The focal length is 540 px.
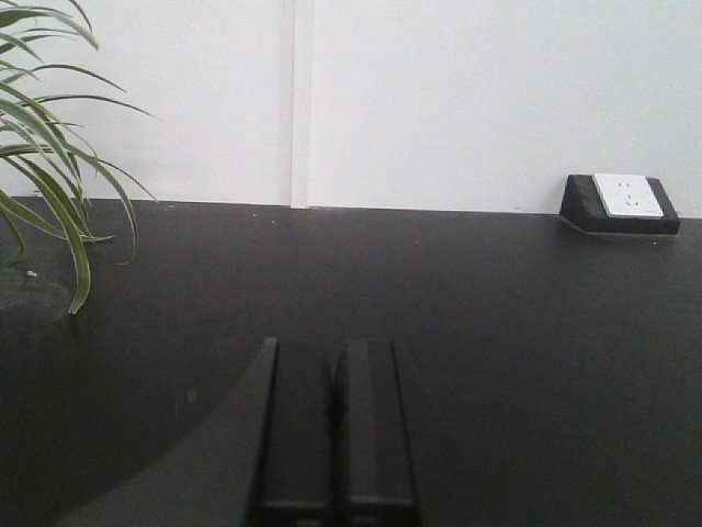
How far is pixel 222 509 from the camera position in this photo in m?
0.065

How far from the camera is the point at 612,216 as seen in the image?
809 mm

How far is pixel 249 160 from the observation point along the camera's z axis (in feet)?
2.719

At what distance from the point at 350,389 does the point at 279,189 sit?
30.12 inches

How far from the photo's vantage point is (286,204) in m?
0.857

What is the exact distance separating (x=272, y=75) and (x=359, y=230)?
0.259 metres

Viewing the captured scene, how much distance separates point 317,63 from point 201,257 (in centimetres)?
34.1

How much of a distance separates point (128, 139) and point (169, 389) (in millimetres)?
511

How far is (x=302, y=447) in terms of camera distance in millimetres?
86

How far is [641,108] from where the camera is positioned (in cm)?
84.5

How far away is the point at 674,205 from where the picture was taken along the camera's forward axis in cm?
90.9

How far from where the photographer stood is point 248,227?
2.454 feet

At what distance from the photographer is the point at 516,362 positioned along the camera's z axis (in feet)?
1.530

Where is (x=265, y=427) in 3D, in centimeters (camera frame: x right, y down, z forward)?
(-1.2, 3.0, 8.7)

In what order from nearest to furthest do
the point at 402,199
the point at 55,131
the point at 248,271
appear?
the point at 55,131 < the point at 248,271 < the point at 402,199

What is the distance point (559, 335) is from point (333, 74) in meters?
0.487

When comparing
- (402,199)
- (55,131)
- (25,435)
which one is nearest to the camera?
(25,435)

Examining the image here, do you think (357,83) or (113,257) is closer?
(113,257)

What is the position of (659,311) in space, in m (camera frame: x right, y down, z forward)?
(0.340, 0.076, 0.576)

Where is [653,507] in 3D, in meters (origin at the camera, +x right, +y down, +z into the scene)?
(0.187, 0.160, 0.322)

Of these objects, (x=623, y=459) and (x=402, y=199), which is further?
(x=402, y=199)

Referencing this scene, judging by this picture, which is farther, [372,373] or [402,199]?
[402,199]

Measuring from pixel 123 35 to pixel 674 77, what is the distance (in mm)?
815
